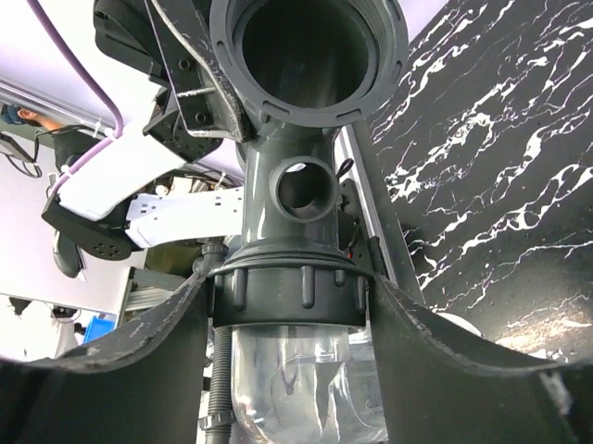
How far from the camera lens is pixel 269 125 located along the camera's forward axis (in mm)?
150

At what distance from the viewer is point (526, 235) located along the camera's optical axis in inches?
13.47

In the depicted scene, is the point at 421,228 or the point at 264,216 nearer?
the point at 264,216

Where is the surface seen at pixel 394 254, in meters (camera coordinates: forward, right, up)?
(0.480, 0.124, -0.038)

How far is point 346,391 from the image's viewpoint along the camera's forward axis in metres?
0.132

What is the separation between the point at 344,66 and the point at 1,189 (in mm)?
1277

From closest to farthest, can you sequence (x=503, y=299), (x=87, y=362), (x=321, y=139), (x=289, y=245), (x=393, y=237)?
(x=87, y=362) < (x=289, y=245) < (x=321, y=139) < (x=503, y=299) < (x=393, y=237)

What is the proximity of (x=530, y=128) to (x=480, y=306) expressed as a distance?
19.2 cm

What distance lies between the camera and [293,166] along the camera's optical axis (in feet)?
0.478

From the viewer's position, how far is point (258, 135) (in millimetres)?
160

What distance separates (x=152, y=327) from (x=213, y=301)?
30 millimetres

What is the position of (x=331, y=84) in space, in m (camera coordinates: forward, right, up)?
(0.150, 0.013, 0.059)

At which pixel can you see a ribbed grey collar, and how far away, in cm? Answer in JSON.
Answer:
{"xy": [290, 289], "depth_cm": 12.3}

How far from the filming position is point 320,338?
0.437 feet

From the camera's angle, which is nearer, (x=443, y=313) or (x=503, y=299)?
(x=503, y=299)

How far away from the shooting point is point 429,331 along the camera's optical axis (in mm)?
80

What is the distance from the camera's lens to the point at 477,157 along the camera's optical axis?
0.415 metres

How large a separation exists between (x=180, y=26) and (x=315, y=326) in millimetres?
157
